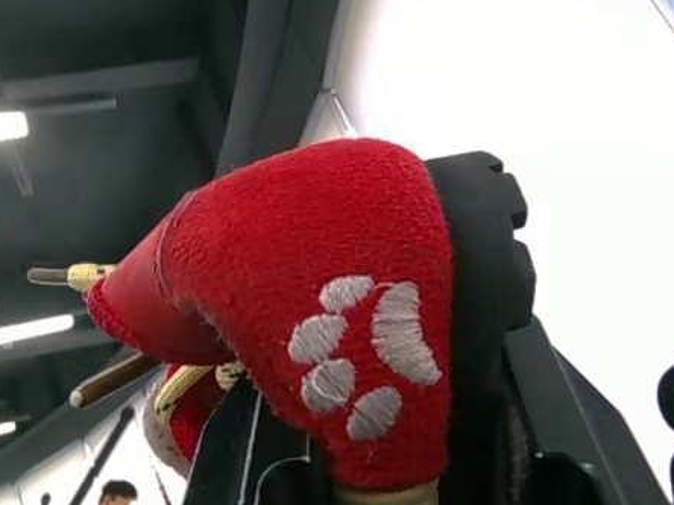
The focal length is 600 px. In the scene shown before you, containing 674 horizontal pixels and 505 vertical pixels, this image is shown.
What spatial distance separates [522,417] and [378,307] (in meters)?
0.020

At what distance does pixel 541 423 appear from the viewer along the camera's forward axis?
60 millimetres

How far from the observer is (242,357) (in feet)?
0.206

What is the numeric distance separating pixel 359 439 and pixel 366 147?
0.116 feet

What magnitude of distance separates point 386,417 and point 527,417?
15 millimetres

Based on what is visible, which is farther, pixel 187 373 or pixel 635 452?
pixel 187 373

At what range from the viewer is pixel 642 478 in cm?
5.8

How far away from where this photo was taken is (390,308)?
6.1 centimetres

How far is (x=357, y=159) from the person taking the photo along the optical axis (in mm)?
73

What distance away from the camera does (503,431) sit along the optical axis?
0.216 ft

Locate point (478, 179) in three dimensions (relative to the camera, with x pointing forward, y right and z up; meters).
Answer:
(0.071, 0.017, 0.009)

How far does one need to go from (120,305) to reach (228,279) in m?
0.031

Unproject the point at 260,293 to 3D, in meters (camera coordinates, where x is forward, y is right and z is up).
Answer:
(0.064, -0.008, -0.004)

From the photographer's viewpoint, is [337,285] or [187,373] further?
[187,373]

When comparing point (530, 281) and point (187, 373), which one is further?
point (187, 373)

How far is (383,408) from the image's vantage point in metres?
0.061

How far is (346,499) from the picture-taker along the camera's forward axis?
0.063 meters

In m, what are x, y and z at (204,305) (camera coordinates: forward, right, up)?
(0.068, -0.015, -0.006)

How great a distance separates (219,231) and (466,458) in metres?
0.040

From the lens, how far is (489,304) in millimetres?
67

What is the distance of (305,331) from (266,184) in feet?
0.070
